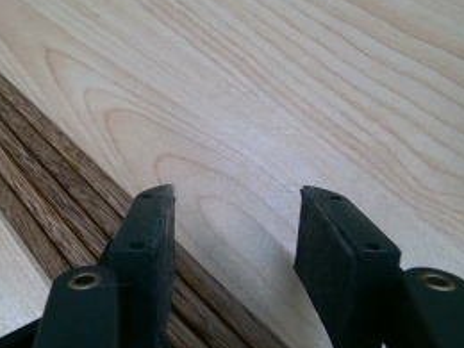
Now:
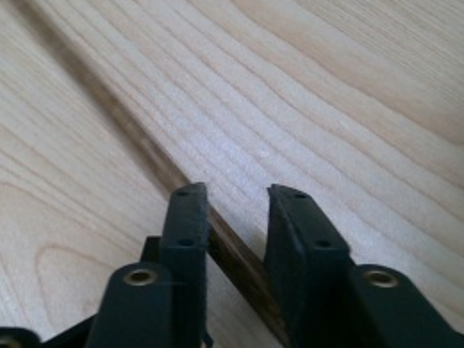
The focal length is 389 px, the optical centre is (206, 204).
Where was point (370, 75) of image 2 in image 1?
[437, 32]
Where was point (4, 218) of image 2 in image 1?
[128, 135]
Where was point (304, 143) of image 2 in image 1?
[380, 83]
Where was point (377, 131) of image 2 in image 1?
[446, 74]
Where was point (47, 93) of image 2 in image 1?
[158, 46]
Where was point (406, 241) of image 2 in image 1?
out of view
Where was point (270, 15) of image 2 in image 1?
out of view
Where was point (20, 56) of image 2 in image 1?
[134, 20]
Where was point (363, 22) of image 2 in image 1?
out of view
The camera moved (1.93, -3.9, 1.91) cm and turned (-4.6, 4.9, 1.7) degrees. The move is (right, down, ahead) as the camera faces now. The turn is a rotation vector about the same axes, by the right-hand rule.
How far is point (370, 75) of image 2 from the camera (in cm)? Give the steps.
Match in image 1: (437, 32)
Lens distortion: small
With the camera's turn undone = (437, 32) rotated by (4.6, -4.9, -1.7) degrees = (397, -4)
Shift in y = -4 - 75 = -79 px
Pixels from centre = -4 - 204 = -208 px
Depth = (focal length * move down - pixels from centre * move ahead) / shift = (389 * (-3.9) - (-208) * 1.91) / (-79) = (-1517.1 - (-397.28)) / (-79) = -1119.82 / (-79) = 14.2 cm
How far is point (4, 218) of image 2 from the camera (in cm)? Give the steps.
Match in image 1: (128, 135)
Lens distortion: small
With the camera's turn undone = (128, 135) rotated by (4.6, -4.9, -1.7) degrees = (88, 103)
Shift in y = 103 - 218 = -115 px
Pixels from centre = 103 - 204 = -101 px
Depth = (focal length * move down - pixels from centre * move ahead) / shift = (389 * (-3.9) - (-101) * 1.91) / (-115) = (-1517.1 - (-192.91)) / (-115) = -1324.19 / (-115) = 11.5 cm
